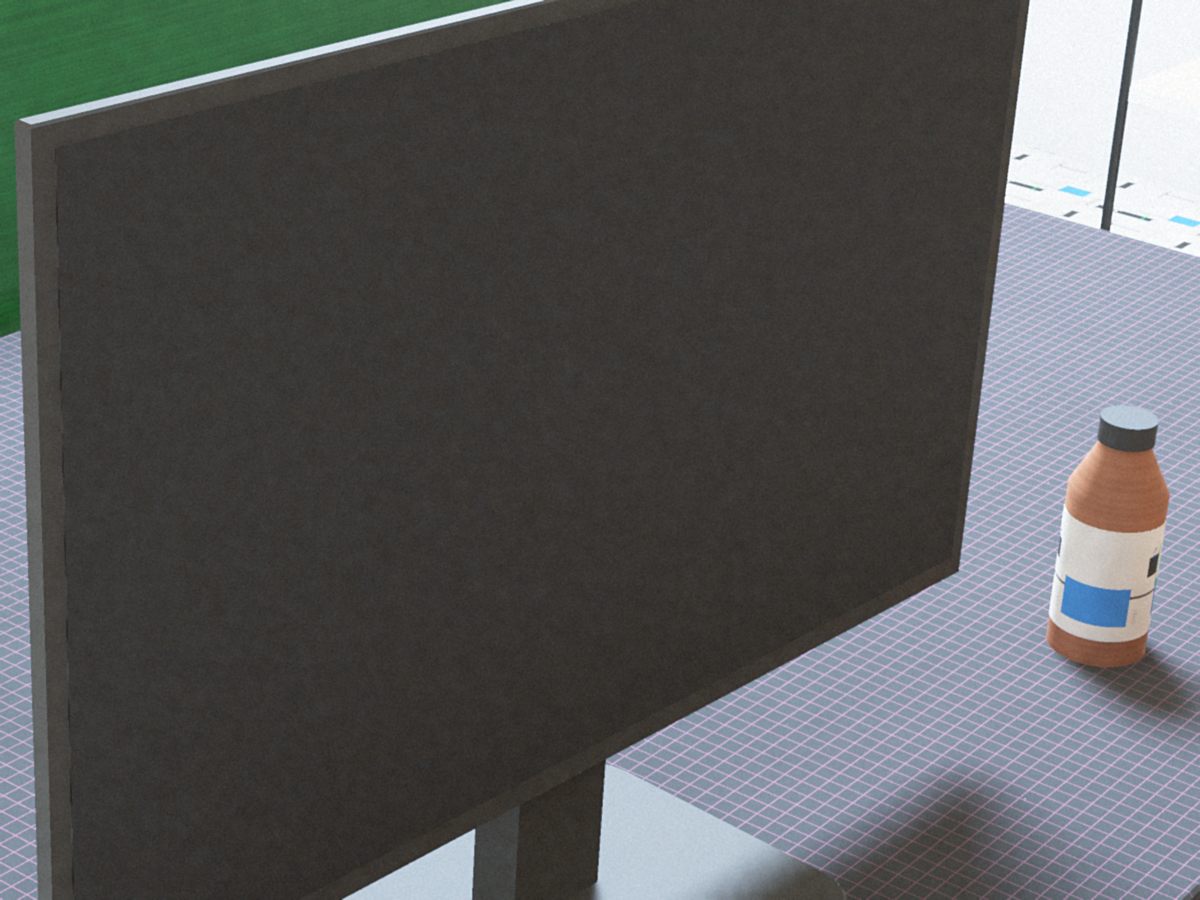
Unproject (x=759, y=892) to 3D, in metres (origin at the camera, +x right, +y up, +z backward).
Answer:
(0.071, -0.197, -1.246)

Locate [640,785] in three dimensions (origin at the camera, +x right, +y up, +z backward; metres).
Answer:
(0.019, -0.159, -1.323)

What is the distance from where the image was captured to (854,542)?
130.0cm

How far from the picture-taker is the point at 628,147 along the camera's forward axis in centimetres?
107.8

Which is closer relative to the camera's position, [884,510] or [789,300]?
[789,300]

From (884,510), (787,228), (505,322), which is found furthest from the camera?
(884,510)

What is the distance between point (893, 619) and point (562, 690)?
0.392 m

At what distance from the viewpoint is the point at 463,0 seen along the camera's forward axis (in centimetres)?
212.1

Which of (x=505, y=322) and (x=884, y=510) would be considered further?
(x=884, y=510)

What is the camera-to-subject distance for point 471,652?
1.105 m

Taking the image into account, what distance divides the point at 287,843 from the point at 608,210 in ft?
0.890

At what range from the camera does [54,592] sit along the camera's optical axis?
0.924m

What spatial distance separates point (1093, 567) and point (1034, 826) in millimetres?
181

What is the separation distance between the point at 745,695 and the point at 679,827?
0.490 ft

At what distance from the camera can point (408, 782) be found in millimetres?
1102

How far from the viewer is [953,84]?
123.8cm

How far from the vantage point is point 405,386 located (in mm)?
1024

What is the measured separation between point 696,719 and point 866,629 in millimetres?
142

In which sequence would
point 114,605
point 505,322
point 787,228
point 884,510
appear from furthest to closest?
point 884,510, point 787,228, point 505,322, point 114,605

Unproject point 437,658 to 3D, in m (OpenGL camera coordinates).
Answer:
(-0.063, -0.081, -1.090)

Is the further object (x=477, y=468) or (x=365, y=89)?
(x=477, y=468)

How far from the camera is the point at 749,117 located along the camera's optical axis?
1.131m

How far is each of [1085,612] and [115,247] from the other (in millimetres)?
720
